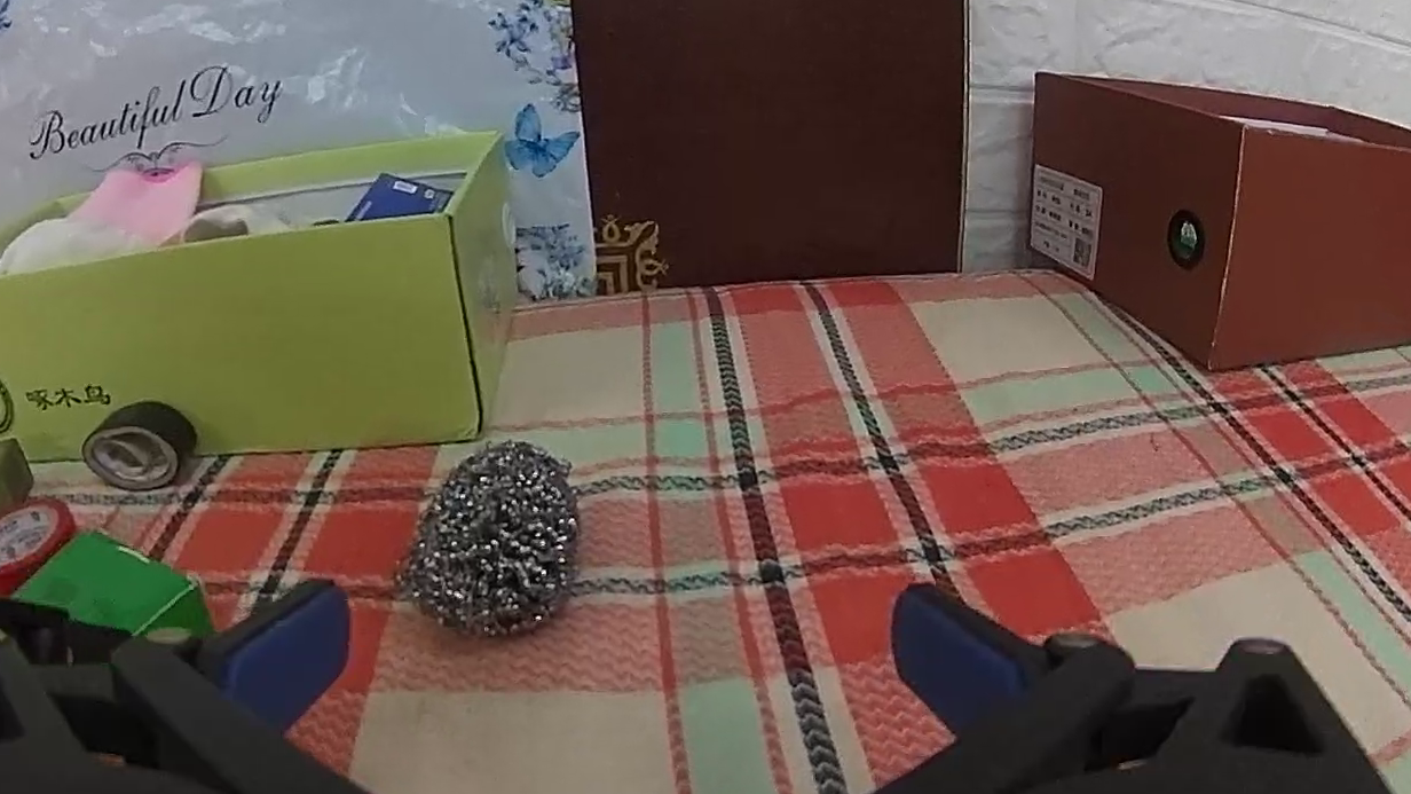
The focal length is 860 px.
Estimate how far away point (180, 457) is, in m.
0.300
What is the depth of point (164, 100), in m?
0.407
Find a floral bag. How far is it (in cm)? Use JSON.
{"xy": [213, 14], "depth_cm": 39.0}
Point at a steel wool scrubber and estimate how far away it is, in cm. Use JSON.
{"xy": [495, 548], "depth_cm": 22.2}
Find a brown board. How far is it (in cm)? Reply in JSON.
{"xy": [770, 61], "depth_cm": 41.7}
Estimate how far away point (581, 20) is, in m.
0.405
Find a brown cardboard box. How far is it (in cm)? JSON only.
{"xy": [1303, 233], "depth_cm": 28.6}
